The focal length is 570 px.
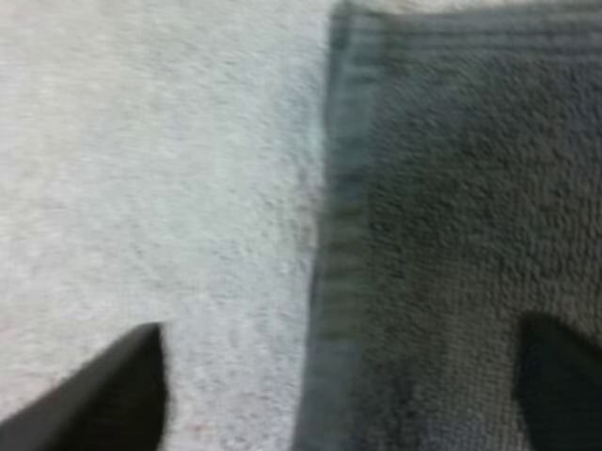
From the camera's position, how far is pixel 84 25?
0.204 m

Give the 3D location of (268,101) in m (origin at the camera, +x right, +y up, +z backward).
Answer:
(-0.013, 0.042, -0.183)

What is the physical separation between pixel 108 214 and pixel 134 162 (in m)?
0.023

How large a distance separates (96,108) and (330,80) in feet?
0.293

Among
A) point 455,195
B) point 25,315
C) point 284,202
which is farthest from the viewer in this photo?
point 25,315

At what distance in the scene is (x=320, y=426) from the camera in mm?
174

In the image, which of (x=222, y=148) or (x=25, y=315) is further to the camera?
(x=25, y=315)

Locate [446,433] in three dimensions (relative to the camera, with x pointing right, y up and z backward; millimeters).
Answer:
(40, -57, -165)

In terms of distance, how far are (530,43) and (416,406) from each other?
10.3 cm

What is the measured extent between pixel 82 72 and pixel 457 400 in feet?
0.551

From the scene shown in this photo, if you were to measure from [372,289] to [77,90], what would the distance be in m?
0.130

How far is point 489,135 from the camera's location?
0.508 ft

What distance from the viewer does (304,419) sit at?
188 mm

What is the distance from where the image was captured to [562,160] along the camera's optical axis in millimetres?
152

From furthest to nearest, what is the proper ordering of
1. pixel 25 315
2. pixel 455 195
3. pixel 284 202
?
pixel 25 315
pixel 284 202
pixel 455 195

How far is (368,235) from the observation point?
0.168m

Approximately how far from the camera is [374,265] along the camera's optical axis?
0.168m

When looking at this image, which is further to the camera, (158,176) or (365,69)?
(158,176)

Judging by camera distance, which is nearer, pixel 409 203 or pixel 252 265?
pixel 409 203

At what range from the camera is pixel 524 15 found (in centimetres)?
15.2

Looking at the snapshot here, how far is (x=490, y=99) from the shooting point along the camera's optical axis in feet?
0.507

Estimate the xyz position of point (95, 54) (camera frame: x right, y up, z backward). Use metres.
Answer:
(-0.075, 0.064, -0.204)

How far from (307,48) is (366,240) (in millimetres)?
62
